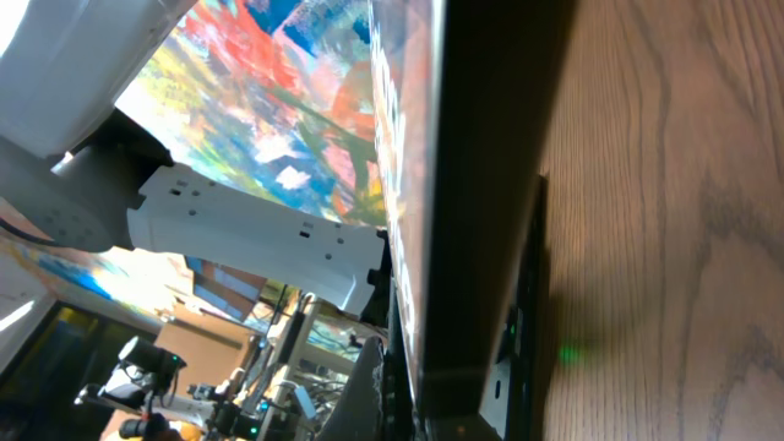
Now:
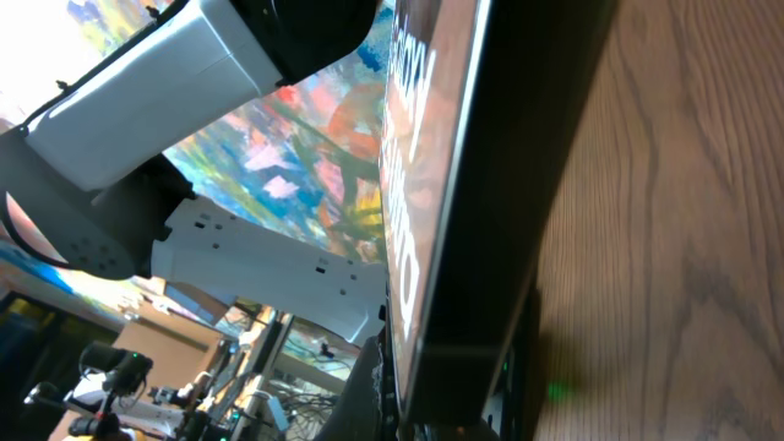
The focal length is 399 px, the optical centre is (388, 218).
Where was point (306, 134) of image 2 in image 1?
[312, 120]
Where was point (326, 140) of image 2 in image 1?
[332, 124]
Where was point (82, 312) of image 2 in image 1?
[122, 317]
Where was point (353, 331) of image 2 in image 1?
[343, 297]
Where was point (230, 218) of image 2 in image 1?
[210, 185]
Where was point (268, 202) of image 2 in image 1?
[282, 194]
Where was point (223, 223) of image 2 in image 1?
[201, 189]
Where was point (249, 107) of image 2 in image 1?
[252, 97]
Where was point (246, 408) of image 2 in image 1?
[274, 398]
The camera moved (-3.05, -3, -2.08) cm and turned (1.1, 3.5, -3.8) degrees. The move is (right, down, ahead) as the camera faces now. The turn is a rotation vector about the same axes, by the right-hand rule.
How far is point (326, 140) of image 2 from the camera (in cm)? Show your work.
Match in image 1: (332, 124)
Lens distortion: small
Corrected for the turn = (332, 124) rotated by (-1.1, -3.5, 3.8) degrees = (313, 127)
Shift in x = 313 - 326 = -13 px
Pixels from centre = 313 - 388 = -75 px
Depth = (focal length * move right - pixels from centre * move ahead) / shift = (399 * (-3.05) - (-75) * (-2.08)) / (-13) = (-1216.95 - 156) / (-13) = -1372.95 / (-13) = 105.6 cm
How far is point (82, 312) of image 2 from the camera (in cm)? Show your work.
Match in image 1: (122, 317)
Lens distortion: small
Corrected for the turn = (122, 317) rotated by (-1.1, -3.5, 3.8) degrees = (77, 310)
Shift in x = 77 - 82 = -5 px, too small to triangulate
Depth ~ 397.4 cm
